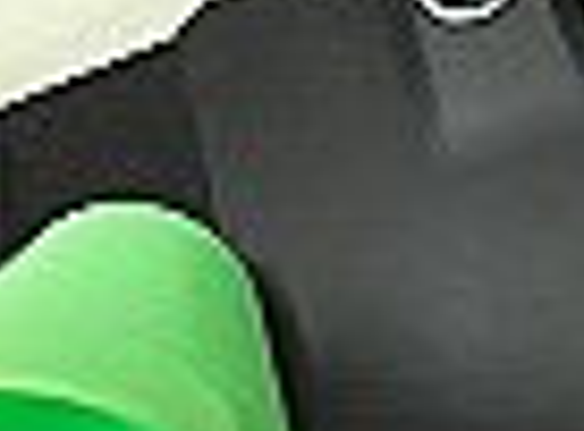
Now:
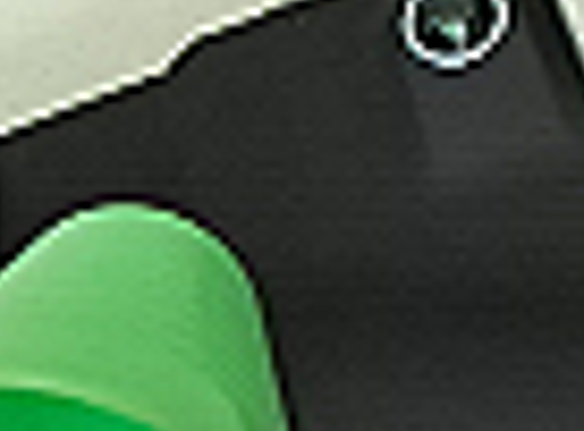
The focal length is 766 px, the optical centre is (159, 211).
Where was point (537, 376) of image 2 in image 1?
[545, 338]
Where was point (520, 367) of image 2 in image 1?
[528, 330]
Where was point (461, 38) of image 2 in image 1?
out of view
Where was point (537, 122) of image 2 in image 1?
[549, 82]
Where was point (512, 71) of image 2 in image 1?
[522, 25]
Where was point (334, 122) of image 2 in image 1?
[342, 85]
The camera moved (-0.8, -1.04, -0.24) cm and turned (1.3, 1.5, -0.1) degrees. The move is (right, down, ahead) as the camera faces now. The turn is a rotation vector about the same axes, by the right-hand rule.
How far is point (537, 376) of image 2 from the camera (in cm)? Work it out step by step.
Match in image 1: (545, 338)
Lens distortion: small
With the camera's turn undone = (545, 338) rotated by (-1.3, -1.5, 0.1) degrees = (521, 355)
Disparity in y = 355 - 376 = -21 px
Pixels from centre = 355 - 211 = 144 px
Depth = (focal length * move down - pixels from centre * move ahead) / disparity = (766 * (-1.04) - 144 * (-0.24)) / (-21) = (-796.64 - (-34.56)) / (-21) = -762.08 / (-21) = 36.3 cm
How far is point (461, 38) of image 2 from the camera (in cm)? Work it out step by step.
Match in image 1: out of view, so can't triangulate
Depth by eye ≈ 41.3 cm
